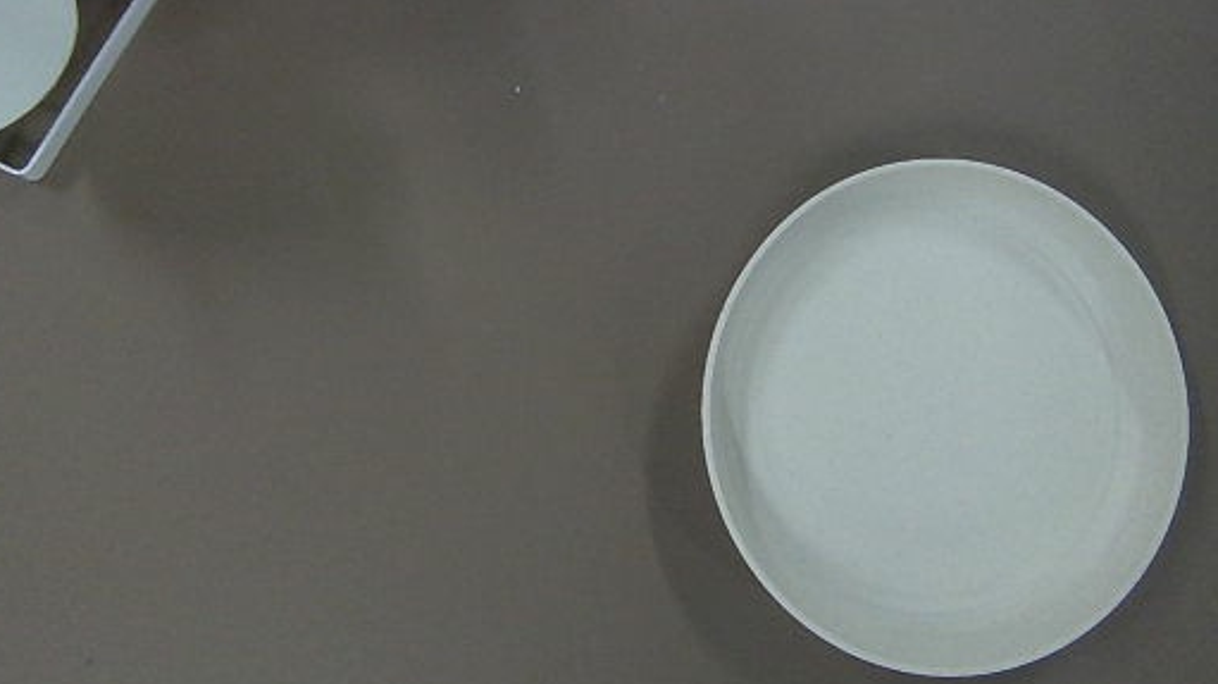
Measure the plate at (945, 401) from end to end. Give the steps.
Physical span: about 20.3 cm
Edges: (946, 160), (946, 675)
Span in the image = 675 - 160 = 515 px
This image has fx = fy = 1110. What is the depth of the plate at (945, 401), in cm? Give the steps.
Distance = focal length * physical span / span in the image = 1110 * 20.3 / 515 = 43.8 cm
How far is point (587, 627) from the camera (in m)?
0.43
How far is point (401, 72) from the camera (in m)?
0.45
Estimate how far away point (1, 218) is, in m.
0.42
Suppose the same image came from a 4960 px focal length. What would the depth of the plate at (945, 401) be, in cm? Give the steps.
Distance = focal length * physical span / span in the image = 4960 * 20.3 / 515 = 195.5 cm
